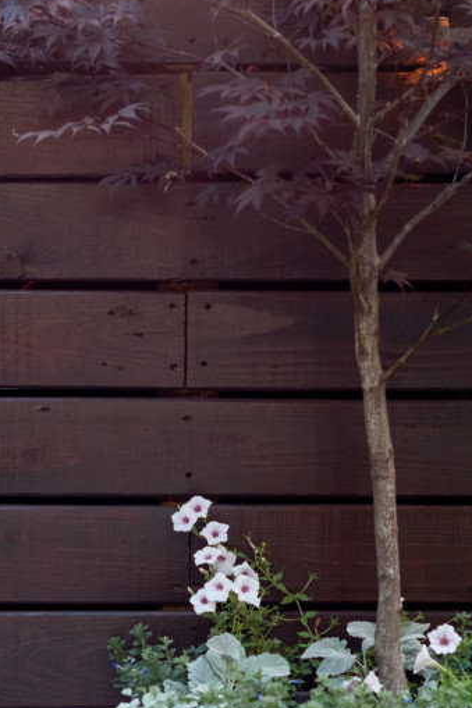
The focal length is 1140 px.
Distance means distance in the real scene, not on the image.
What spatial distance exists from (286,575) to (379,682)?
0.41 meters

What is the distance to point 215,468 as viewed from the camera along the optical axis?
7.96ft

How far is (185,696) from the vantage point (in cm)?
203

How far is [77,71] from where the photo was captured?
7.96 feet

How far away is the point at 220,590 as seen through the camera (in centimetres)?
215

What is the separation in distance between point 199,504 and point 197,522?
111 millimetres

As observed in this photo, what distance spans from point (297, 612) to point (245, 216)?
33.5 inches

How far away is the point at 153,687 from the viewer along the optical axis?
1.99m

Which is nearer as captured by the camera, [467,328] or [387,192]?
[387,192]

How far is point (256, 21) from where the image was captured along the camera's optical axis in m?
2.09

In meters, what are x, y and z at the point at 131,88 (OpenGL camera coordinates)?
(-0.21, 0.54, -2.34)

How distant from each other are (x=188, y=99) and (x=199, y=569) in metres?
1.00

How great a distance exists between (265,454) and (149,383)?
290 millimetres

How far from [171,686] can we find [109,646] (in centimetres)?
30

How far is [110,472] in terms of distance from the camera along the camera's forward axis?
2419 mm

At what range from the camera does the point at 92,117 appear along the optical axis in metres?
2.35

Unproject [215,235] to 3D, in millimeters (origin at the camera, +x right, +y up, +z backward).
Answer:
(-45, 251, -2451)

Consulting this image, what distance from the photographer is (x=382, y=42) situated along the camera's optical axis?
221 cm

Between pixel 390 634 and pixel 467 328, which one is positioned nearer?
pixel 390 634

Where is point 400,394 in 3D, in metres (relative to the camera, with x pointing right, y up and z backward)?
(0.35, -0.09, -2.45)
